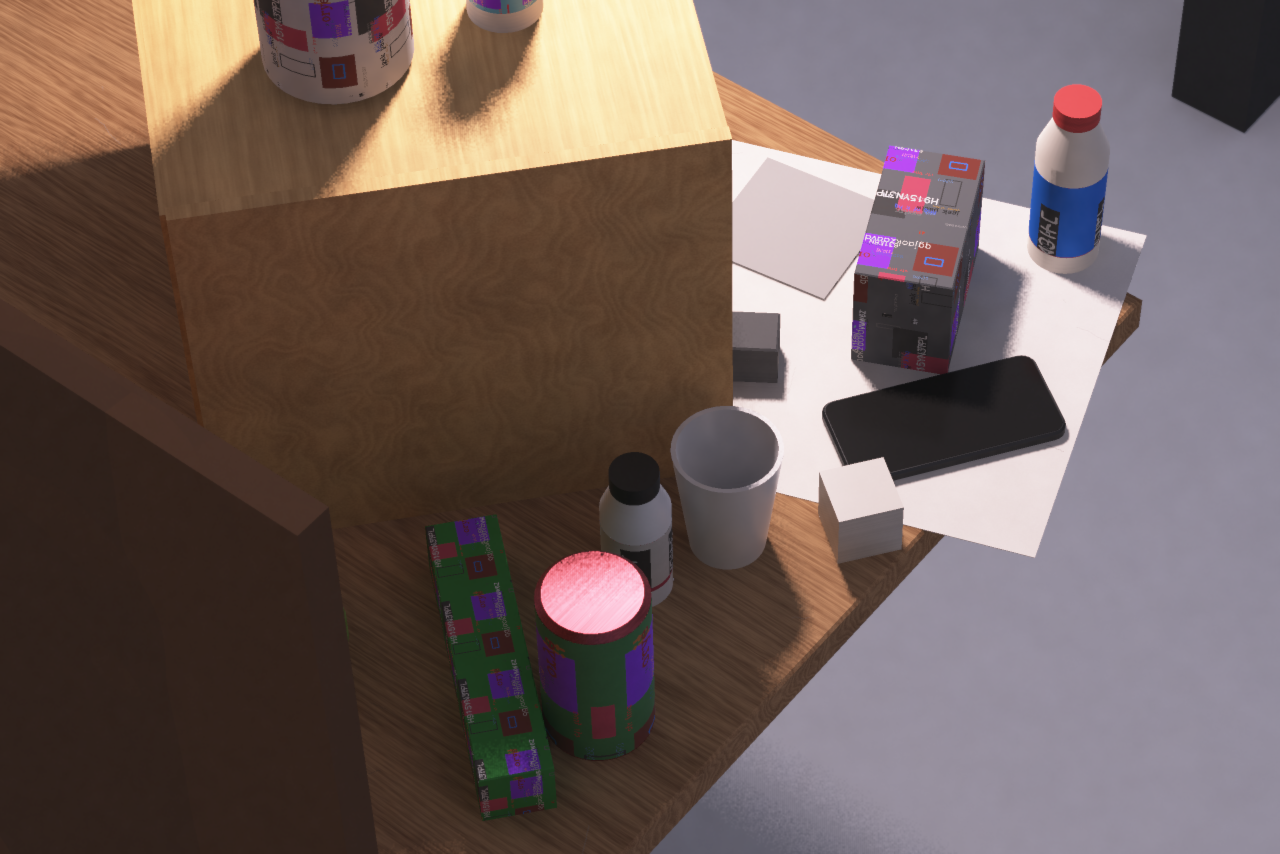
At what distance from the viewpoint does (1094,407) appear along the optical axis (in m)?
3.381

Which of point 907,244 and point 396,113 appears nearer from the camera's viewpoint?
point 396,113

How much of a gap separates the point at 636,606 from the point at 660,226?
219 millimetres

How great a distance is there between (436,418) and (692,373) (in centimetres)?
15.6

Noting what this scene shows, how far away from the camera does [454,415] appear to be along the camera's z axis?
2.089 m

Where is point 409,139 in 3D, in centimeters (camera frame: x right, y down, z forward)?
(-12.9, -16.1, 195.9)

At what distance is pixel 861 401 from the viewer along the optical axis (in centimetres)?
219.5

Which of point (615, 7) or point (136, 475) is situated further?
point (615, 7)

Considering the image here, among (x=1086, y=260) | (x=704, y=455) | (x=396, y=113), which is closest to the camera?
(x=396, y=113)

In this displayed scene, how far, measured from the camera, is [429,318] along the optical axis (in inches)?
79.54

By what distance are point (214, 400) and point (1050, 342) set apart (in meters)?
0.547

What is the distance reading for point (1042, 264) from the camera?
227.4 centimetres

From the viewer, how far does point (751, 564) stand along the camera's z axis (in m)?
2.125

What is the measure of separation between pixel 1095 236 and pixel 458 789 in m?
0.570

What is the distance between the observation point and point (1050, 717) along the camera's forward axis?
314.7 cm

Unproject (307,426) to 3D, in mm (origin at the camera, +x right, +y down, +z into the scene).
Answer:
(-197, 0, 2073)

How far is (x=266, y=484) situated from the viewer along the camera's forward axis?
4.948ft

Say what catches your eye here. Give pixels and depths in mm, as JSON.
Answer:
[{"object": "phone", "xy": [947, 418], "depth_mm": 2185}]
